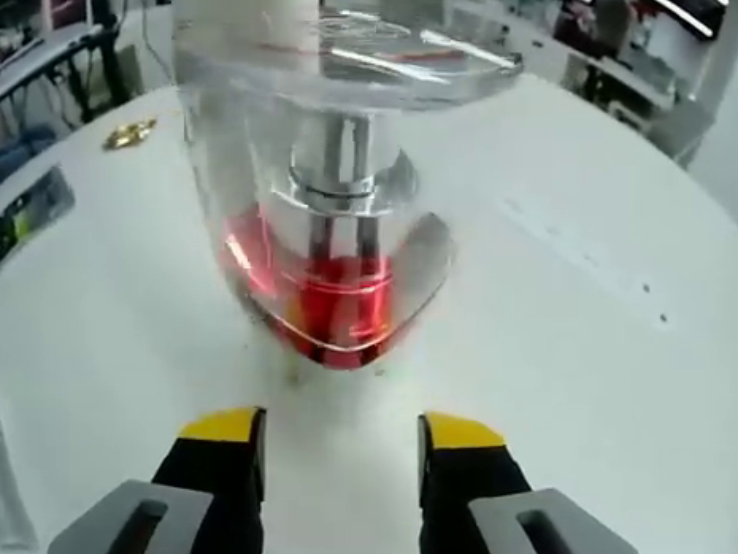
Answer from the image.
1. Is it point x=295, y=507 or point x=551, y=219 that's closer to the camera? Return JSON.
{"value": "point x=295, y=507"}
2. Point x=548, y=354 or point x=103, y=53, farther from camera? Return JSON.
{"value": "point x=103, y=53"}
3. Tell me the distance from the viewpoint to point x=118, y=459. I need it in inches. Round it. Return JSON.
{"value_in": 5}
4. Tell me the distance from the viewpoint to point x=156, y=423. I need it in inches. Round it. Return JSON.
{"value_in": 6}
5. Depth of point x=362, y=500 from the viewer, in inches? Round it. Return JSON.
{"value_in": 5}
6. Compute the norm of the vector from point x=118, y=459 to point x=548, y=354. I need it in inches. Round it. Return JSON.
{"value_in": 11}
